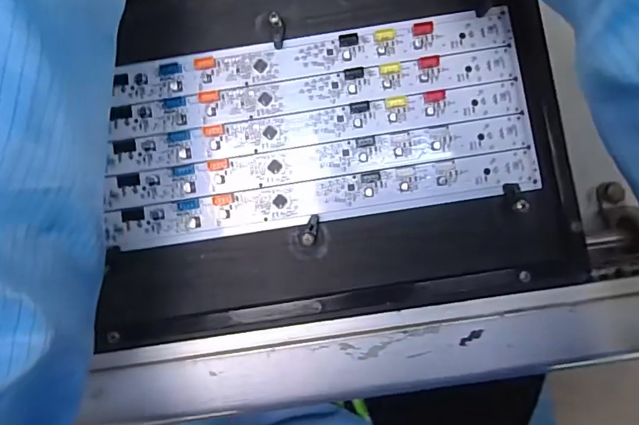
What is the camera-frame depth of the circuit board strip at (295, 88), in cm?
29.1
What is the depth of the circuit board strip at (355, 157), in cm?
28.9
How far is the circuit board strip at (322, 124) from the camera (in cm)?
28.9
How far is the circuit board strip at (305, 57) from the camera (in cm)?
29.3
